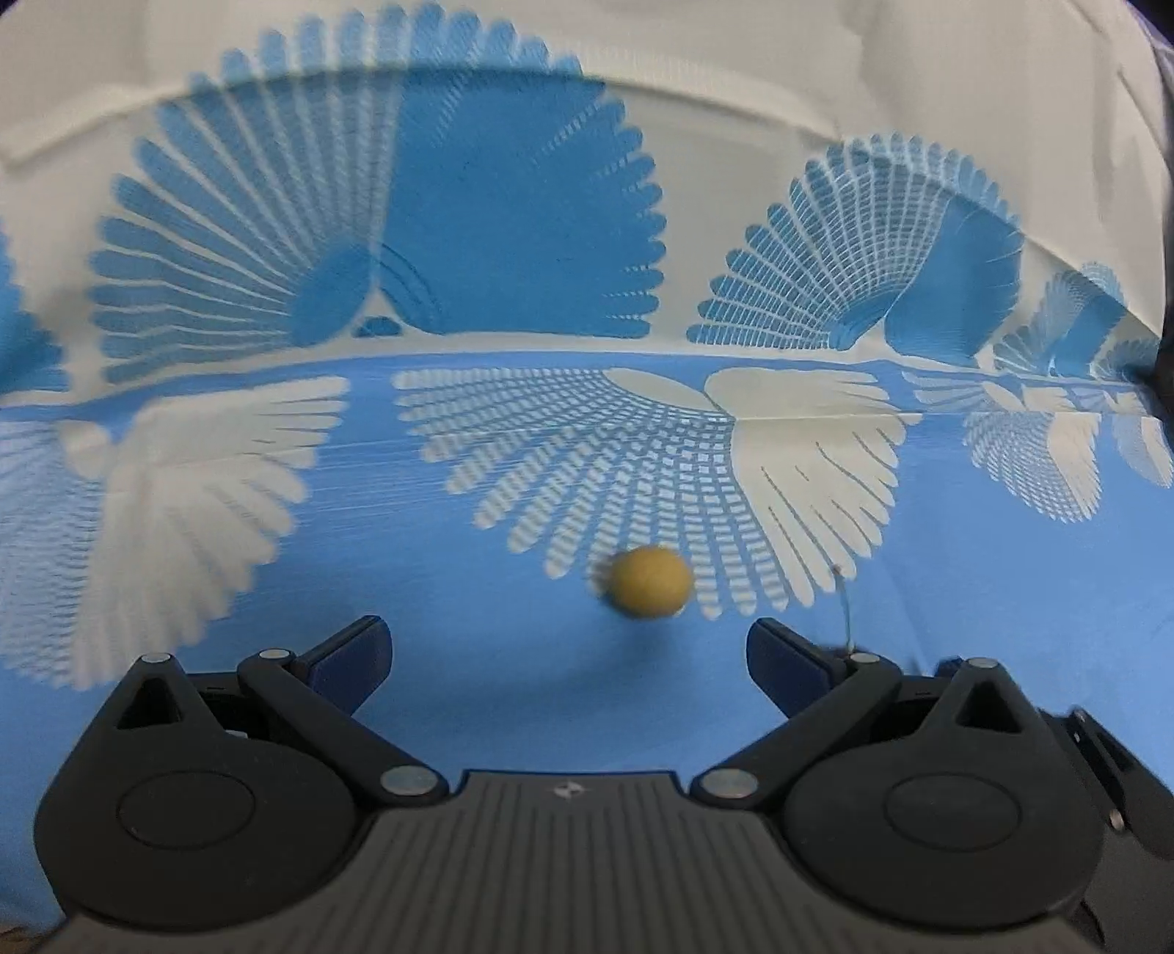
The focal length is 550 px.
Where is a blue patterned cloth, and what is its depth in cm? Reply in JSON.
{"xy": [514, 698], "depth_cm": 17.4}
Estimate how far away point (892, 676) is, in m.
0.081
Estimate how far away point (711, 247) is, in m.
0.241
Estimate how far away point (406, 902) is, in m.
0.037
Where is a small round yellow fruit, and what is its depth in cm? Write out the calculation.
Pixel: (650, 582)
Edges: (609, 578), (693, 585)
Apparent size = √((693 - 609)² + (585 - 578)²) = 84 px
Physical size ≈ 3.0 cm
Depth = focal length · physical size / apparent size = 550 · 3.0 / 84 = 19.6 cm
